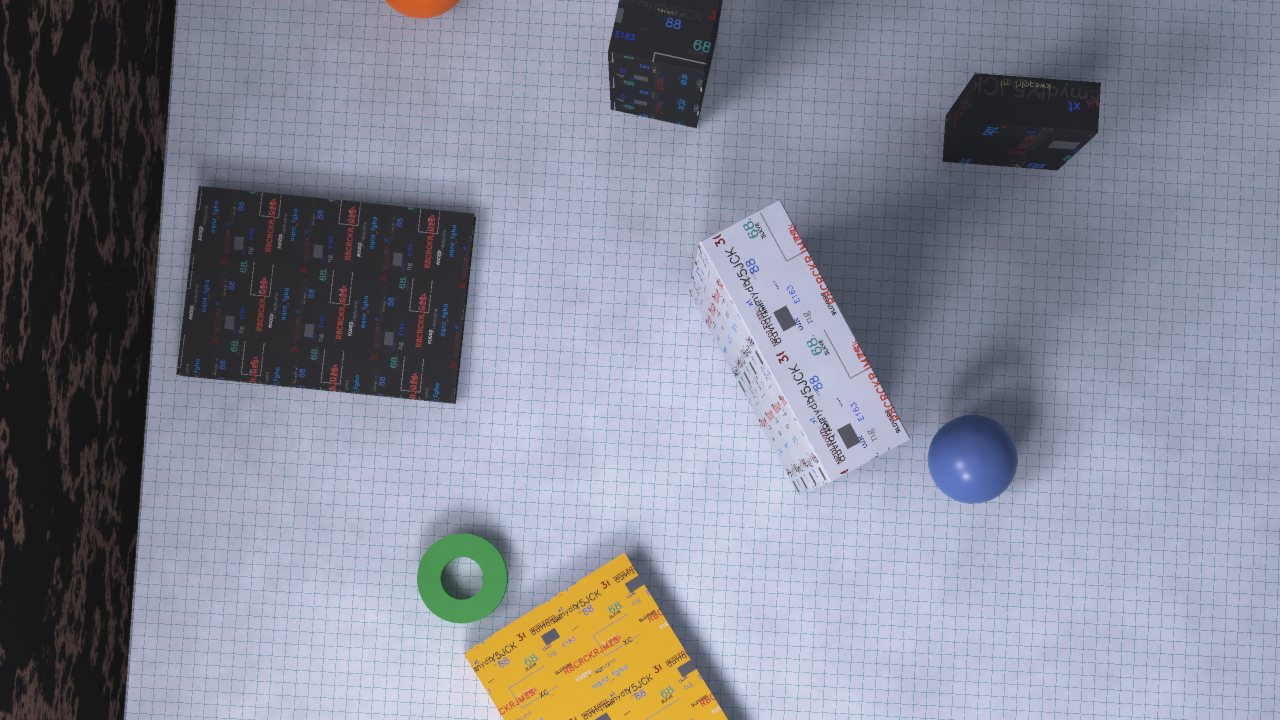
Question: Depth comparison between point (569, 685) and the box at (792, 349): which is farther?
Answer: point (569, 685)

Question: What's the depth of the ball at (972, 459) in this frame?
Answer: about 1.79 meters

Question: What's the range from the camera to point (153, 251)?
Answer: about 2.59 meters

